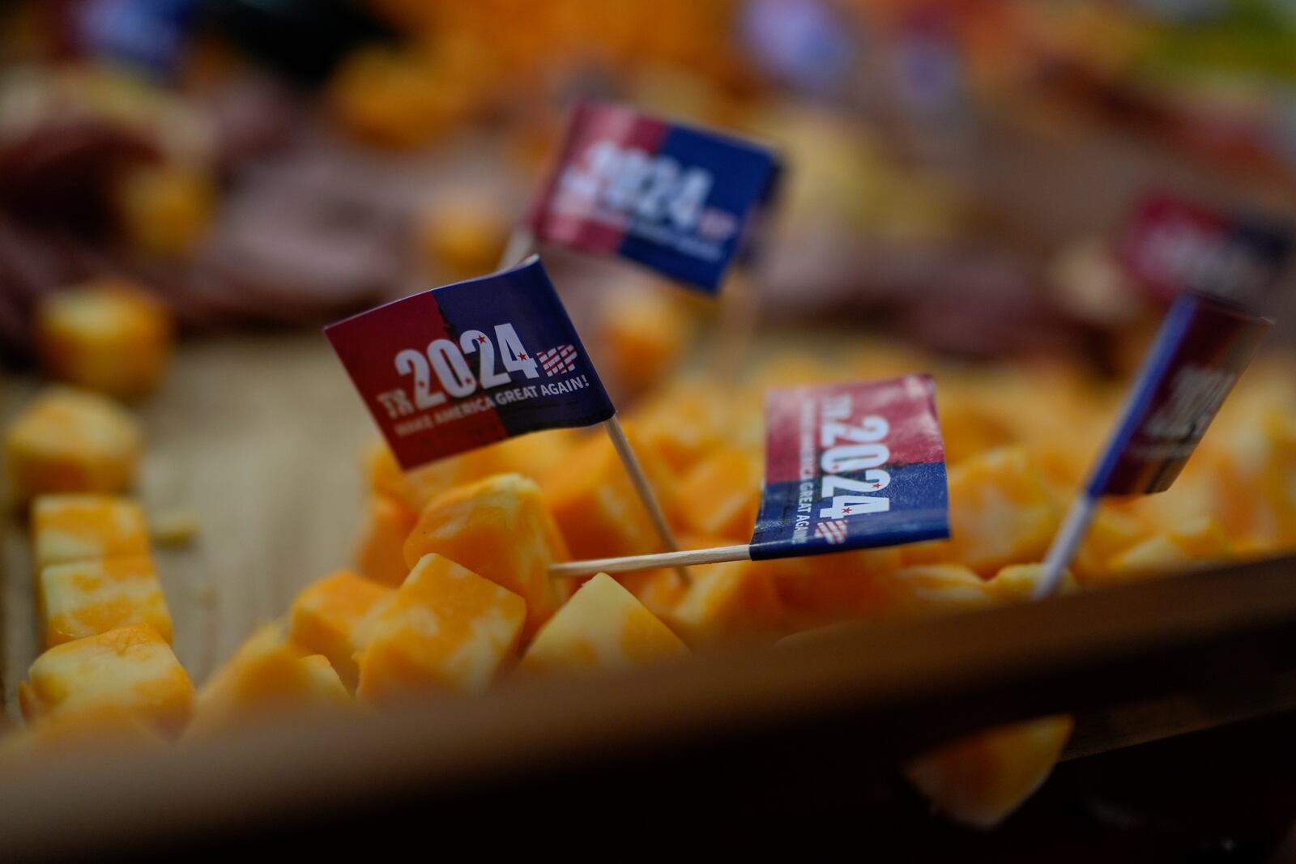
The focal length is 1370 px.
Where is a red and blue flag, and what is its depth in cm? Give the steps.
Pixel: (470, 364)
Opposite edges: (347, 372), (589, 359)
Size in the image = sqrt((589 - 347)**2 + (372 - 359)**2) = 242 px
Real size ~ 3.2 cm
Distance = focal length * real size / size in the image = 1370 * 3.2 / 242 = 18.1 cm
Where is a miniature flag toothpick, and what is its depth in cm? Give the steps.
Pixel: (833, 477)
Opposite edges: (554, 574), (939, 430)
Size in the image = sqrt((939 - 554)**2 + (574 - 430)**2) = 411 px
Real size ~ 5.4 cm
Distance = focal length * real size / size in the image = 1370 * 5.4 / 411 = 18.0 cm
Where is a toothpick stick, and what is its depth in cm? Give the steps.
Pixel: (648, 561)
Opposite edges: (550, 572), (749, 551)
Size in the image = sqrt((749 - 550)**2 + (572 - 551)**2) = 200 px
Real size ~ 2.7 cm
Distance = focal length * real size / size in the image = 1370 * 2.7 / 200 = 18.5 cm
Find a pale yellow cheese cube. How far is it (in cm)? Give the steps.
Pixel: (110, 680)
Opposite edges: (19, 686), (188, 680)
Size in the image = sqrt((188 - 19)**2 + (686 - 680)**2) = 169 px
Real size ~ 2.1 cm
Distance = focal length * real size / size in the image = 1370 * 2.1 / 169 = 17.0 cm
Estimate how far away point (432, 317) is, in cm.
17.8
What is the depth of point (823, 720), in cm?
13.7
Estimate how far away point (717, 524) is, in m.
0.206
